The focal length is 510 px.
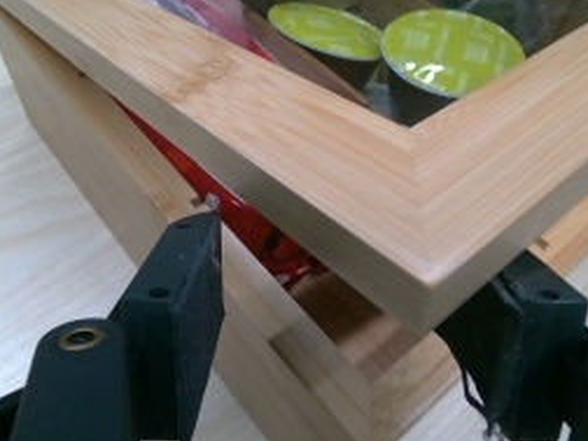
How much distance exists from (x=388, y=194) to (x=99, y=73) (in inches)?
3.54

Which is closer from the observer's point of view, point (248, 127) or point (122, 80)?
point (248, 127)

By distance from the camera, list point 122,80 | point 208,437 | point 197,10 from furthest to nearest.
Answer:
point 197,10, point 208,437, point 122,80

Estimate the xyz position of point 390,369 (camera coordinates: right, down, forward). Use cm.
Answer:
(2.3, 3.5, 11.8)

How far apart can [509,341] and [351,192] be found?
3.1 cm

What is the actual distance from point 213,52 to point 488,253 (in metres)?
0.070

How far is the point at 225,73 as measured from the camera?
0.323 ft

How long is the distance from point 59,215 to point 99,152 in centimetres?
7.5

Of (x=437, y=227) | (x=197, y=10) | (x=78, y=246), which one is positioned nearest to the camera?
(x=437, y=227)

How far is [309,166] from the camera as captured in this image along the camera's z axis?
0.077 metres

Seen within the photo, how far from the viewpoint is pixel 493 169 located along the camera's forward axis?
0.251 feet

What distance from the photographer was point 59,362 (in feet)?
0.204

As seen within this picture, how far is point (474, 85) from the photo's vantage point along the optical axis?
17.6 centimetres

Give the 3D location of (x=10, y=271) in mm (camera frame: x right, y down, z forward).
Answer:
(-118, 21, 208)

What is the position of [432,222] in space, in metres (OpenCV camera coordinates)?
(0.019, 0.000, 0.069)

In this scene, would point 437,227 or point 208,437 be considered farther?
point 208,437

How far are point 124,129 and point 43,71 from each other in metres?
0.047

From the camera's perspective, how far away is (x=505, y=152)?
7.9 centimetres

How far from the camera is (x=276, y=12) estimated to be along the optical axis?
0.206 meters

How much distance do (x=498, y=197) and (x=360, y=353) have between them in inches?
5.14

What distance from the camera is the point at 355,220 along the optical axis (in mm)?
69

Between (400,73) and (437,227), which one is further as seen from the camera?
(400,73)

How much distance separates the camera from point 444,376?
0.390ft
